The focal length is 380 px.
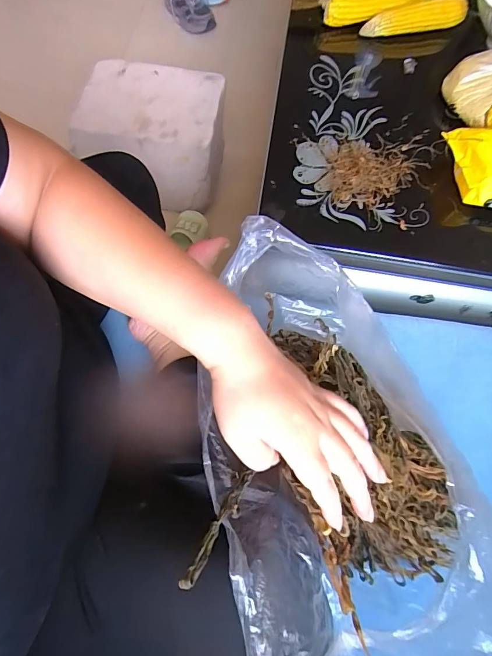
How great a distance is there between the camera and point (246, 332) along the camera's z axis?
270 millimetres

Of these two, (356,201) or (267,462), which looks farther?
(356,201)

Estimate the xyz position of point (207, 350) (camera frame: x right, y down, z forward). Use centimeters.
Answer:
(-2.9, 1.5, 27.2)

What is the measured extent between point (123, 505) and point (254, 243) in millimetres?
240

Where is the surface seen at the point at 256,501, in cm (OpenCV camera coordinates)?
(0.6, 13.4, 30.2)

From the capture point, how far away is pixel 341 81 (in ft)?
2.04

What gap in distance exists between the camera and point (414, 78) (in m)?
0.91

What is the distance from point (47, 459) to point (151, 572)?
0.439 ft

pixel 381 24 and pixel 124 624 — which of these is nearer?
pixel 124 624

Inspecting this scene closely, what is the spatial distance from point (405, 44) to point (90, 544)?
0.90m

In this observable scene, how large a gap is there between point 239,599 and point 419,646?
11.9cm

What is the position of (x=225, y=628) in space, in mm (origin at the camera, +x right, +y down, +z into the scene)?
(-16, 210, 274)

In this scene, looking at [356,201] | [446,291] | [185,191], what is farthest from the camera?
[185,191]

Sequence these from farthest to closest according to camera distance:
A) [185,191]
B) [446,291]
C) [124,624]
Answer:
[185,191] > [446,291] > [124,624]

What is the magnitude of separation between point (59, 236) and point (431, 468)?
0.39 m

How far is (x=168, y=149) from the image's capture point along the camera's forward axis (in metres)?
0.83

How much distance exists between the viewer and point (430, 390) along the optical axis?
50.8 cm

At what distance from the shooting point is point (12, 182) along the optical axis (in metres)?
0.24

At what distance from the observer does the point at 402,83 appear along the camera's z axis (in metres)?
0.92

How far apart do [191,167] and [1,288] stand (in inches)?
29.93

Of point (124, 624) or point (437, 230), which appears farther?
point (437, 230)

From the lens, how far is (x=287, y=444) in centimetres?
26.1

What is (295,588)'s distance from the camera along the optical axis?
27.5 centimetres
